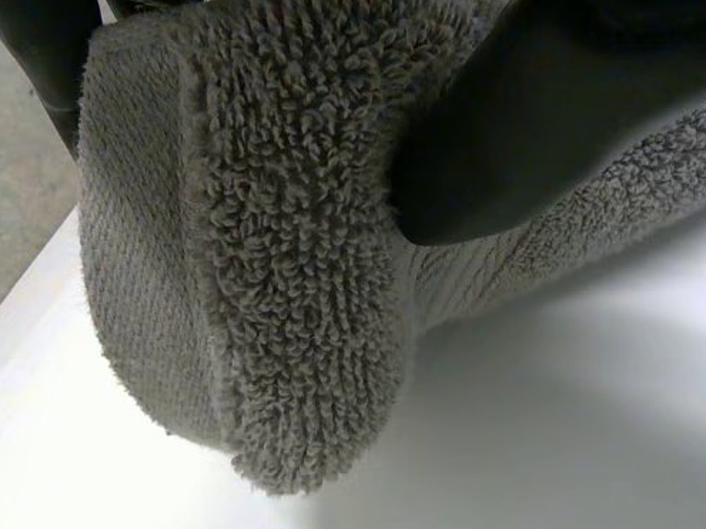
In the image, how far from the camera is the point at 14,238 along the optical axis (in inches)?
22.83

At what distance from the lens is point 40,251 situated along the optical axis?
0.591 metres

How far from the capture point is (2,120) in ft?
1.808

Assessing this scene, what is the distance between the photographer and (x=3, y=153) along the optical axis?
558mm

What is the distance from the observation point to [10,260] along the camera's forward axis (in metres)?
0.581

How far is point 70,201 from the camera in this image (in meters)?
0.603

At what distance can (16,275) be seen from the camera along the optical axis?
23.04 inches
